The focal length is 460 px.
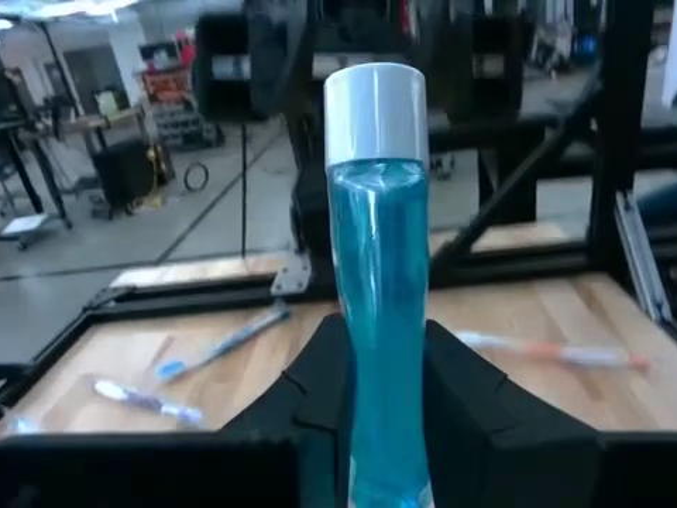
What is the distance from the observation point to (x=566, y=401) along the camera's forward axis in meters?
0.408

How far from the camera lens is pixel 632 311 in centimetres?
51.3

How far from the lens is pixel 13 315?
9.479 feet

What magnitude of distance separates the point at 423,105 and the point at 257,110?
174mm

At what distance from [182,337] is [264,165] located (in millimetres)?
4249

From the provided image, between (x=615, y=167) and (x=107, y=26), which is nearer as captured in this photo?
(x=615, y=167)

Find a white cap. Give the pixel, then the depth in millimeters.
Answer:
(375,116), 89 millimeters

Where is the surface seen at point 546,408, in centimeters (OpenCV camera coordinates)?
(3.0, 2.2, 6.5)

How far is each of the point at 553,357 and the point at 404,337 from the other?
1.433ft

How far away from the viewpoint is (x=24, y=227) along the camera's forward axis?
4.299 metres

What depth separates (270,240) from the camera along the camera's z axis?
3178 millimetres

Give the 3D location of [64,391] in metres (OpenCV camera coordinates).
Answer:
(-0.325, 0.163, 0.534)

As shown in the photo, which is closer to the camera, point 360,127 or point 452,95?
point 360,127

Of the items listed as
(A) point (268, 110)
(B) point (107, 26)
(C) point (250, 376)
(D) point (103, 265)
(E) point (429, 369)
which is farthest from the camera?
(B) point (107, 26)

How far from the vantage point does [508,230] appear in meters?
0.737

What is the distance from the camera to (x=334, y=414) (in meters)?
0.063

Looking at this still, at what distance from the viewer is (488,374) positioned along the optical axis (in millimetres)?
76

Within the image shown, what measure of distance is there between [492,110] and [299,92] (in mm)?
113
